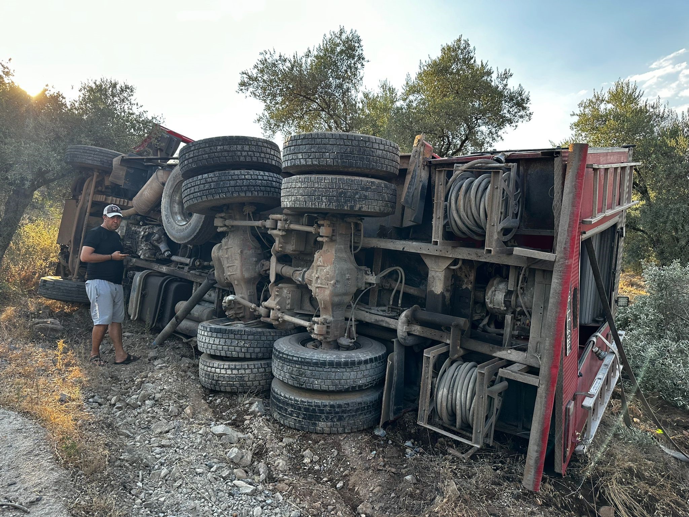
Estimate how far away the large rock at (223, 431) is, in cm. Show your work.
Endpoints: (210, 429), (234, 431)
Real size ≈ 20.4 cm
Apparent size = √((234 − 210)² + (431 − 429)²) = 24 px
Focal length ≈ 450 px
Distance = focal length × real size ÷ apparent size = 450 × 20.4 ÷ 24 = 382.5 cm
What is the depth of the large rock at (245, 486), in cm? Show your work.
Endpoints: (232, 481), (254, 492)
Real size ≈ 17.0 cm
Apparent size = √((254 − 232)² + (492 − 481)²) = 25 px
Distance = focal length × real size ÷ apparent size = 450 × 17.0 ÷ 25 = 306.0 cm
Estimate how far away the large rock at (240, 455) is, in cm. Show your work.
Endpoints: (227, 453), (251, 460)
Real size ≈ 19.7 cm
Apparent size = √((251 − 227)² + (460 − 453)²) = 25 px
Distance = focal length × real size ÷ apparent size = 450 × 19.7 ÷ 25 = 354.6 cm
